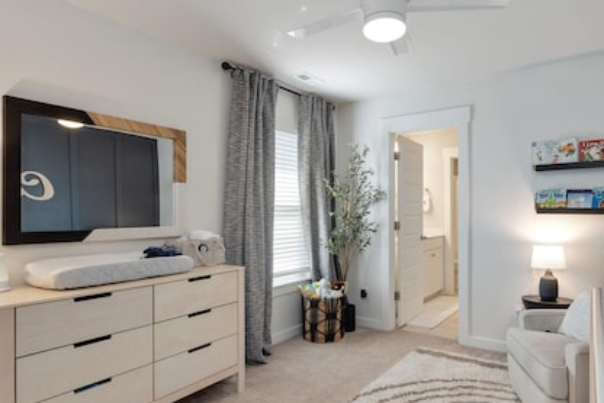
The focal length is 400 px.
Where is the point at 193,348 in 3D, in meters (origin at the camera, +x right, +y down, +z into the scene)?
(-0.64, 0.89, 2.49)

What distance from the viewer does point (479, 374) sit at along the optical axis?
2753mm

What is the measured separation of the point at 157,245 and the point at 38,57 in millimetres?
1252

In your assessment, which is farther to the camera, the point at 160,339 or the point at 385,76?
the point at 385,76

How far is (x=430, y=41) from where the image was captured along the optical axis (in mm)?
2734

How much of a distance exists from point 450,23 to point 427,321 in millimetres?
3099

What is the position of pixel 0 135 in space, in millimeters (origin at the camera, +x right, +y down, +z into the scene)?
(-1503, -329, 2241)

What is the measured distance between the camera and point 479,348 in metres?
3.34

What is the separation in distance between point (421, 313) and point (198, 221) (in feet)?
9.59

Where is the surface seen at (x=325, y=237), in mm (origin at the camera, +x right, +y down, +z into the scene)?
(258, 362, 4063)

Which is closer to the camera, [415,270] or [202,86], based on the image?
[202,86]

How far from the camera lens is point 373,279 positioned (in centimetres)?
413

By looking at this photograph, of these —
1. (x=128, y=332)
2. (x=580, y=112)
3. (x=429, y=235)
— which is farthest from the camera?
(x=429, y=235)

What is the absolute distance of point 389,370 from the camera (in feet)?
9.59

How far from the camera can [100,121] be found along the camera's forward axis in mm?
2569

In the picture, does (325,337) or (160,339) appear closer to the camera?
(160,339)

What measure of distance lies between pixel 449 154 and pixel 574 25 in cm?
346

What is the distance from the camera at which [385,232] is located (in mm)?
4049

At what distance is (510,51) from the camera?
2.85 metres

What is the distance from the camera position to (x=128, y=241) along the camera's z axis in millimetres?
2742

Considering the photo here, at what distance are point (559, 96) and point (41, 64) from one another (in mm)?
3498

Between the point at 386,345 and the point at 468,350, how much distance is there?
70 centimetres

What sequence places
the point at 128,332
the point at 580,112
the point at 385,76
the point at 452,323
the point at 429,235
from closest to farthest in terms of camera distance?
the point at 128,332 < the point at 580,112 < the point at 385,76 < the point at 452,323 < the point at 429,235
